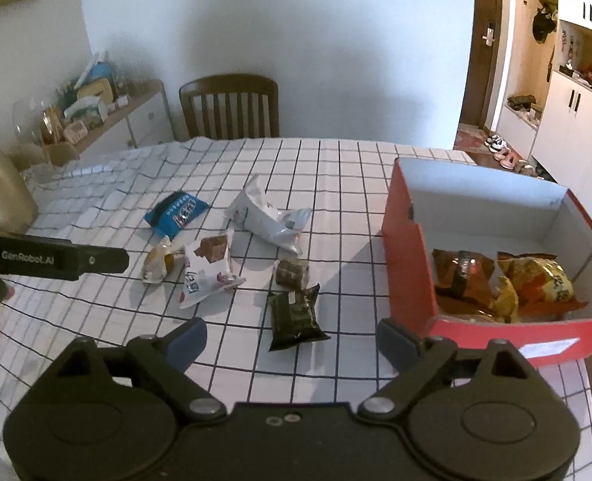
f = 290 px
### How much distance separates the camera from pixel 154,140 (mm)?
~1087 millimeters

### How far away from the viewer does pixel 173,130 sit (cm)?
~124.9 centimeters

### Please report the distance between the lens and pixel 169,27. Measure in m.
~0.908 meters

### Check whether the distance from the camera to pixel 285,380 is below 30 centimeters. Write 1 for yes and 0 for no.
1

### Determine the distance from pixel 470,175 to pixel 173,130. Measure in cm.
~130.6 centimeters

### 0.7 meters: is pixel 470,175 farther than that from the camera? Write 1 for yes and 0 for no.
0

